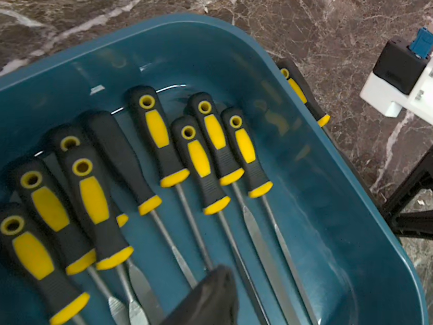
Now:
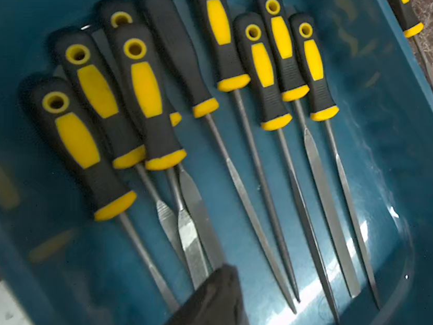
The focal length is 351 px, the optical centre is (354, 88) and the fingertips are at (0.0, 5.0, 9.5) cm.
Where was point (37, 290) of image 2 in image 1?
out of view
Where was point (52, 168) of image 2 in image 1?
[8, 285]
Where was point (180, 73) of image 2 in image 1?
[125, 179]
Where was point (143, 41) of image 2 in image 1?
[89, 160]
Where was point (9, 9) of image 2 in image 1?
out of view
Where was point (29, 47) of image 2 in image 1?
out of view
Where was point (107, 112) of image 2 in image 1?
[59, 226]
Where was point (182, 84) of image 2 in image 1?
[128, 188]
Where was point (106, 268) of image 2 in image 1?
out of view
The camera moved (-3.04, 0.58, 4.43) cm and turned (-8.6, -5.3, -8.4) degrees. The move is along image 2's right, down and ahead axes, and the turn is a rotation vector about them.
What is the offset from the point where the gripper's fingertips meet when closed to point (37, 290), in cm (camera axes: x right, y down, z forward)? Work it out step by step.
Match in image 1: out of view, so can't triangulate
Depth: about 9.9 cm
Right of the camera: about -9.0 cm
Down from the camera: about 5.4 cm
Offset = (right, down, depth) - fingertips = (-9.0, 5.4, 9.9) - (0.0, 5.0, 9.5) = (-9.0, 0.4, 0.4) cm
Between the fingers? no
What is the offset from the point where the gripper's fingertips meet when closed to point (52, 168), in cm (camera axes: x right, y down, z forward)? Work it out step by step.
Match in image 1: (8, 285)
Lens distortion: small
Without the rotation = (8, 285) rotated by (8.6, 5.3, 8.4) degrees = (66, 166)
Shift in x = 66 - 52 = 14 px
Pixels from centre = 66 - 354 = -288 px
Depth = (focal length * move right - pixels from centre * move ahead) / shift = (351 * (-3.04) - (-288) * 4.43) / 14 = (-1067.04 - (-1275.84)) / 14 = 208.8 / 14 = 14.9 cm
Right of the camera: about -12.8 cm
Down from the camera: about 3.2 cm
Offset = (right, down, depth) - fingertips = (-12.8, 3.2, 14.9) - (0.0, 5.0, 9.5) = (-12.8, -1.8, 5.4) cm
Between the fingers? no
